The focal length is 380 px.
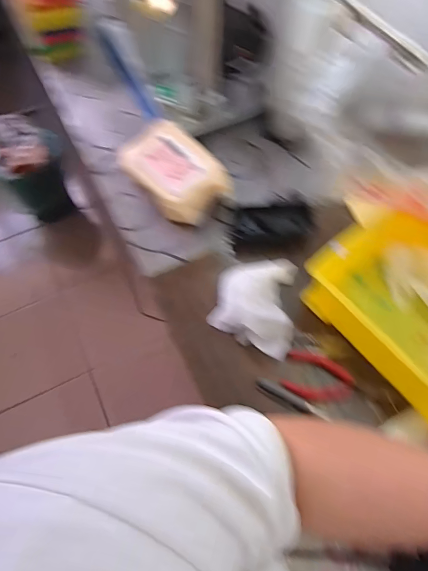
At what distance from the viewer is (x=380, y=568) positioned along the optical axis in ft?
1.119

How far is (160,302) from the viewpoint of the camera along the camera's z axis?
493 mm

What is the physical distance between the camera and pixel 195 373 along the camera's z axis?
0.459 metres

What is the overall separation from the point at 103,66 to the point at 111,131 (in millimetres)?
149

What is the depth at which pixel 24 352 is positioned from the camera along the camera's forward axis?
3.759 feet

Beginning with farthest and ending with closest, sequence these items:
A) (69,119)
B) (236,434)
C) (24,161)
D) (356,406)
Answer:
1. (24,161)
2. (69,119)
3. (356,406)
4. (236,434)

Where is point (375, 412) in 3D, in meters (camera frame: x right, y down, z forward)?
(0.172, 0.135, 0.400)

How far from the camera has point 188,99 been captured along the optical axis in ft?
2.036

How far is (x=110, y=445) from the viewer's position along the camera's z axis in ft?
0.626

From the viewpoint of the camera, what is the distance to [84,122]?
64.0 cm

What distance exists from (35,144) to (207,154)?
0.855 meters

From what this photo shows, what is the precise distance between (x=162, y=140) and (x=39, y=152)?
825mm

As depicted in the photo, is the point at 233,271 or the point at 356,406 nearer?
the point at 356,406

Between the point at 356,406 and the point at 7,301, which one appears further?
the point at 7,301

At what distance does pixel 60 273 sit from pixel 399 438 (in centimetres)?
116.8

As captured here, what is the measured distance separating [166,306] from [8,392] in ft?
2.733

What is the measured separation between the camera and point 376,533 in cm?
35.5

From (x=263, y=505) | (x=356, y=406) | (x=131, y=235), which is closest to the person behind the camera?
(x=263, y=505)

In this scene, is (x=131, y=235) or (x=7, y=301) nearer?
(x=131, y=235)

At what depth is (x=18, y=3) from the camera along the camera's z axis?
76.1 cm

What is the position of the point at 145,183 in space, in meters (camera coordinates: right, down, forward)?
(-0.092, -0.136, 0.518)

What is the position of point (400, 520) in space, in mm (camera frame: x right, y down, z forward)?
(176, 222, 351)

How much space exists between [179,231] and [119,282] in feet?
2.481
